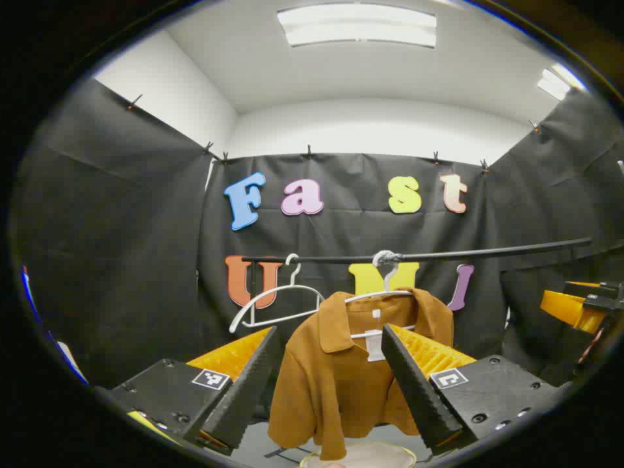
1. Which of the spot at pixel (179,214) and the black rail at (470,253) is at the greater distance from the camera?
the spot at pixel (179,214)
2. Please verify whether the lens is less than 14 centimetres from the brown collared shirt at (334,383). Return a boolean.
false
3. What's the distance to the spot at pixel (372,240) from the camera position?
92.2 centimetres
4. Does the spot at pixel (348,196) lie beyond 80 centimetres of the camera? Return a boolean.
true
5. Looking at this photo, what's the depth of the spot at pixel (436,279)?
81.6 centimetres
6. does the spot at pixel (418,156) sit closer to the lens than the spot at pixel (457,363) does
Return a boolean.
false
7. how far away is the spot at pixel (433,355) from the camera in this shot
8.3 centimetres
